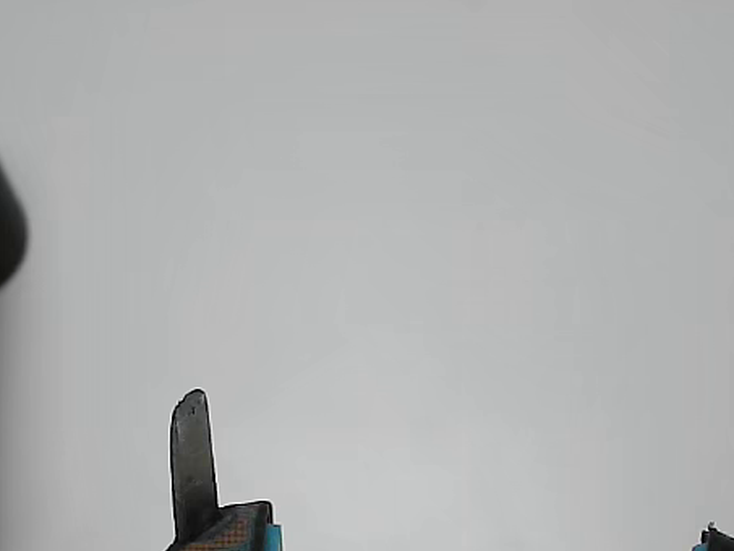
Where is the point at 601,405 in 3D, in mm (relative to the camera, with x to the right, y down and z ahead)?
(54, 30, 253)

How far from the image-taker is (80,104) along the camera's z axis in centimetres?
29.6

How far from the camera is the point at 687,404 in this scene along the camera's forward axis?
0.828 feet

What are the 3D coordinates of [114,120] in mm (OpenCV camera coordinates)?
(-68, -42, 293)

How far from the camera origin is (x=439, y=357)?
10.24 inches

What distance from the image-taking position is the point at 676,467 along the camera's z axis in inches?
9.65

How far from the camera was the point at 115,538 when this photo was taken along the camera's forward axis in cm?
24.0

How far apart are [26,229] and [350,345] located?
9.0cm

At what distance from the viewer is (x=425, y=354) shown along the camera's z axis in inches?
10.27

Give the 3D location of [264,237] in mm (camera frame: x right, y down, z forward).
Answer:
(-25, -9, 276)

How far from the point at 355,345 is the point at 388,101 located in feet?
0.233

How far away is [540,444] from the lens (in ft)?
0.817

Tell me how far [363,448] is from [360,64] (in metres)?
0.109

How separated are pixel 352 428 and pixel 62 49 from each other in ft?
0.465

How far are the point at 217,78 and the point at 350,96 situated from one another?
0.037 metres

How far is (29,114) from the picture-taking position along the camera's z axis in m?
0.295

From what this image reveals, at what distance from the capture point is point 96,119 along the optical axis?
0.964 feet

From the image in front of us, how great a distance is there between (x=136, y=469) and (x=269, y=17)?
13.5 cm
